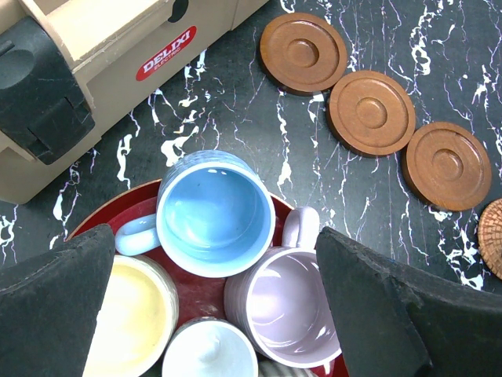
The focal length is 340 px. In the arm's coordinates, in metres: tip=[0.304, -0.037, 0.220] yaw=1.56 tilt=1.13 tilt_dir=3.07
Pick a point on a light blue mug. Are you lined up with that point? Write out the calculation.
Light blue mug: at (210, 225)
Going straight down, the gripper lands at: (195, 254)
Offset right in the picture ≈ 0.017 m
Offset up in the picture ≈ 0.030 m
Picture right, in the arm's axes = (cos(yaw), sin(yaw)) = (cos(1.56), sin(1.56)) = (0.011, 1.000)
Picture up, in the arm's axes = (-sin(yaw), cos(yaw)) = (-1.000, 0.011)
Move = offset right × picture right + offset up × picture up = 0.017 × (0.011, 1.000) + 0.030 × (-1.000, 0.011) = (-0.030, 0.017) m
New position = tip + move = (0.304, -0.037) + (-0.030, 0.017) = (0.274, -0.020) m
Length of the move = √((-0.030)² + 0.017²) = 0.034 m
Lined up (within 0.02 m)? 0.034 ≥ 0.02, so no
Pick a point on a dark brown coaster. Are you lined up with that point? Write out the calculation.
Dark brown coaster: at (446, 166)
Going straight down, the gripper lands at: (195, 254)
Offset right in the picture ≈ 0.301 m
Offset up in the picture ≈ 0.110 m
Picture right, in the arm's axes = (cos(yaw), sin(yaw)) = (cos(1.56), sin(1.56)) = (0.011, 1.000)
Picture up, in the arm's axes = (-sin(yaw), cos(yaw)) = (-1.000, 0.011)
Move = offset right × picture right + offset up × picture up = 0.301 × (0.011, 1.000) + 0.110 × (-1.000, 0.011) = (-0.107, 0.302) m
New position = tip + move = (0.304, -0.037) + (-0.107, 0.302) = (0.197, 0.265) m
Length of the move = √((-0.107)² + 0.302²) = 0.320 m
Lined up (within 0.02 m)? 0.320 ≥ 0.02, so no
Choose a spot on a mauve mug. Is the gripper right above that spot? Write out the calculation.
Mauve mug: at (275, 300)
Going straight down, the gripper lands at: (195, 254)
Offset right in the picture ≈ 0.082 m
Offset up in the picture ≈ -0.039 m
Picture right, in the arm's axes = (cos(yaw), sin(yaw)) = (cos(1.56), sin(1.56)) = (0.011, 1.000)
Picture up, in the arm's axes = (-sin(yaw), cos(yaw)) = (-1.000, 0.011)
Move = offset right × picture right + offset up × picture up = 0.082 × (0.011, 1.000) + (-0.039) × (-1.000, 0.011) = (0.040, 0.082) m
New position = tip + move = (0.304, -0.037) + (0.040, 0.082) = (0.344, 0.045) m
Length of the move = √(0.040² + 0.082²) = 0.091 m
Lined up (within 0.02 m)? 0.091 ≥ 0.02, so no
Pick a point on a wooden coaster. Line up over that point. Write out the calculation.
Wooden coaster: at (370, 109)
Going straight down, the gripper lands at: (195, 254)
Offset right in the picture ≈ 0.210 m
Offset up in the picture ≈ 0.178 m
Picture right, in the arm's axes = (cos(yaw), sin(yaw)) = (cos(1.56), sin(1.56)) = (0.011, 1.000)
Picture up, in the arm's axes = (-sin(yaw), cos(yaw)) = (-1.000, 0.011)
Move = offset right × picture right + offset up × picture up = 0.210 × (0.011, 1.000) + 0.178 × (-1.000, 0.011) = (-0.176, 0.212) m
New position = tip + move = (0.304, -0.037) + (-0.176, 0.212) = (0.128, 0.175) m
Length of the move = √((-0.176)² + 0.212²) = 0.276 m
Lined up already (within 0.02 m)? 0.276 ≥ 0.02, so no
